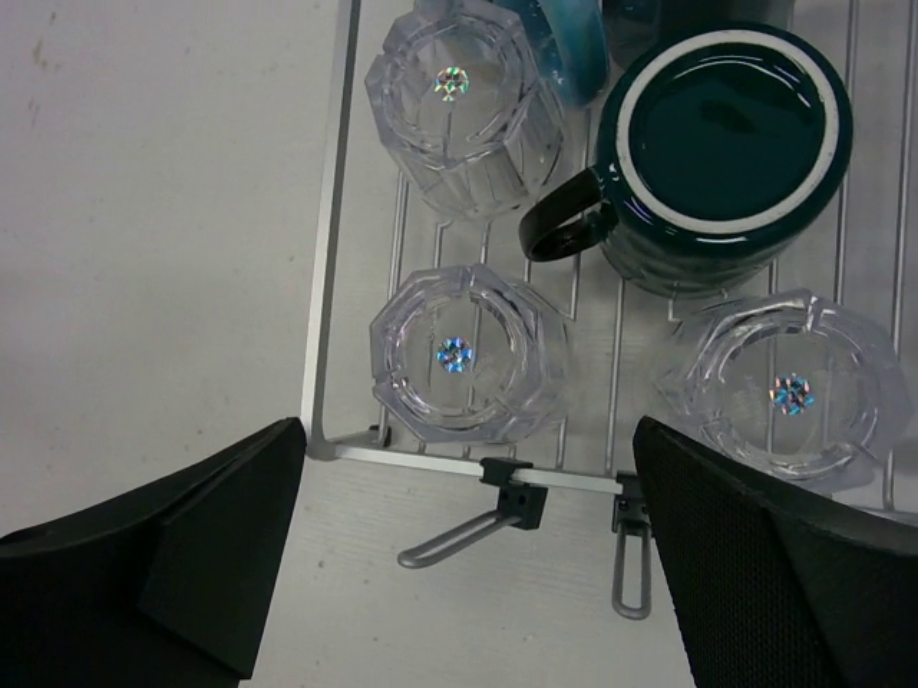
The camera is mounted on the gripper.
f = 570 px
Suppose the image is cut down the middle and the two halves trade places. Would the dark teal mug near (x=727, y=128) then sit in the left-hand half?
Yes.
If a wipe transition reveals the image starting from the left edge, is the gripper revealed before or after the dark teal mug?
Before.
